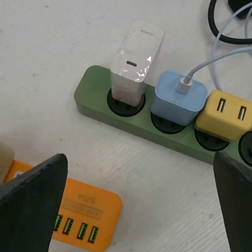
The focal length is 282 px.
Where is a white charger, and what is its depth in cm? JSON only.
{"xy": [136, 62], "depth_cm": 22.0}
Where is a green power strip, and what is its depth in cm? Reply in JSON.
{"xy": [98, 91], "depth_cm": 27.1}
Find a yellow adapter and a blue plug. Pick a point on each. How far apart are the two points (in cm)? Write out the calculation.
Yellow adapter: pixel (226, 116), depth: about 22.5 cm
Blue plug: pixel (179, 100), depth: about 22.8 cm
Gap across the image: about 4.0 cm
Depth gap = 22.8 - 22.5 = 0.3 cm
Distance = sqrt(gap across the image^2 + depth gap^2) = sqrt(4.0^2 + 0.3^2) = 4.0 cm
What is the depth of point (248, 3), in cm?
33.1
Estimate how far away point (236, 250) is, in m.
0.11
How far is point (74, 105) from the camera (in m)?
0.29
